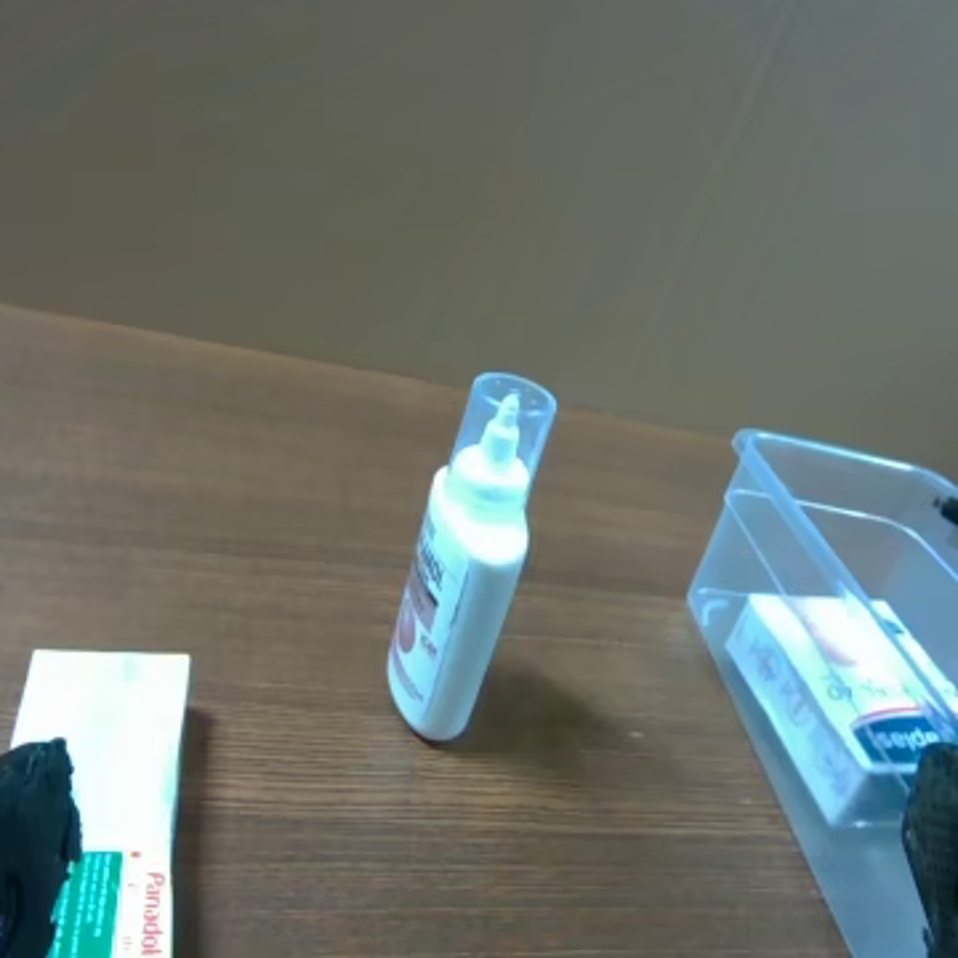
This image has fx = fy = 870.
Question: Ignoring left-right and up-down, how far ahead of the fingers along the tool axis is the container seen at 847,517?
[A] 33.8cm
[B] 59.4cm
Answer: A

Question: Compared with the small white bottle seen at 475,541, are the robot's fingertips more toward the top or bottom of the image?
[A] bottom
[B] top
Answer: A

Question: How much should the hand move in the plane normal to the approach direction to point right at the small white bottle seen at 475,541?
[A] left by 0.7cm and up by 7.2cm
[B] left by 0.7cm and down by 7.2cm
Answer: B

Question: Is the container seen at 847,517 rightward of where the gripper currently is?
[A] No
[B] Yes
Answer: B

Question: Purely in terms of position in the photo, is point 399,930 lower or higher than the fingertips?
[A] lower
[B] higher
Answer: A

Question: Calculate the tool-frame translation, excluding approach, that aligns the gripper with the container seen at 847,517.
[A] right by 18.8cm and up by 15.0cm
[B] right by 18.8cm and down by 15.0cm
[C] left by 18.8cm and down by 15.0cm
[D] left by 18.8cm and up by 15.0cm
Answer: B

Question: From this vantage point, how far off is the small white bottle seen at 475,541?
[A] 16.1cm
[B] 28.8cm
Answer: B

